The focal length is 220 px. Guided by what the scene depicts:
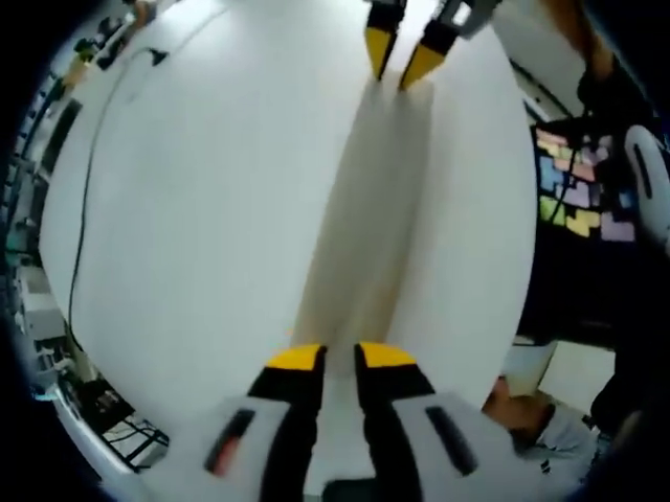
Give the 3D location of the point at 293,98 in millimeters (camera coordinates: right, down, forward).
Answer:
(-43, -134, 160)

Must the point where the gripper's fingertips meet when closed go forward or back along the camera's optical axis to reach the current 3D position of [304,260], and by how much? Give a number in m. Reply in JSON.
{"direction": "forward", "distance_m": 0.025}

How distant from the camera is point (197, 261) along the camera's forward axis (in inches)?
5.81

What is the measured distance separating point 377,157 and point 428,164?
4.6 centimetres

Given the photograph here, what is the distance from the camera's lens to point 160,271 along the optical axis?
146mm

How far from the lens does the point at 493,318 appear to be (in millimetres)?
149

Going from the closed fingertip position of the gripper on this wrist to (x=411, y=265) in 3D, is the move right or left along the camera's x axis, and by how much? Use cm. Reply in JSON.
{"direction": "right", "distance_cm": 5.3}

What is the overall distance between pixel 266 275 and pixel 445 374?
0.538ft

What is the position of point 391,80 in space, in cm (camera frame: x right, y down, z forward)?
(4.5, -15.2, 15.0)

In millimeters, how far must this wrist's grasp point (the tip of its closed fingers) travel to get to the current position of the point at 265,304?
57

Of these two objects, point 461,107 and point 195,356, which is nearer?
point 195,356

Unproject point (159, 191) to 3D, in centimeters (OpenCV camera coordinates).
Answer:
(-17.4, -5.4, 15.1)

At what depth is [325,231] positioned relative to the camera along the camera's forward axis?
0.484ft

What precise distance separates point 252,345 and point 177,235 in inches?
4.39

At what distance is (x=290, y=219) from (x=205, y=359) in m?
0.14

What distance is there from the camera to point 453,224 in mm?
154

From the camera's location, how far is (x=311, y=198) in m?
0.15

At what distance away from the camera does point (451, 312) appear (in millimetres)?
149

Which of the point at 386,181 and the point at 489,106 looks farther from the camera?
the point at 489,106

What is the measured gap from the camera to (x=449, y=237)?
6.02 inches

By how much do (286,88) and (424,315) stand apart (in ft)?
0.76

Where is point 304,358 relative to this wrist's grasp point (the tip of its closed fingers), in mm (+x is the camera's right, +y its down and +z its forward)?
(-15, 1, -31)

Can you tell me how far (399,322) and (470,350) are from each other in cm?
7.5

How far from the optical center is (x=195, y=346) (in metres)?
0.14
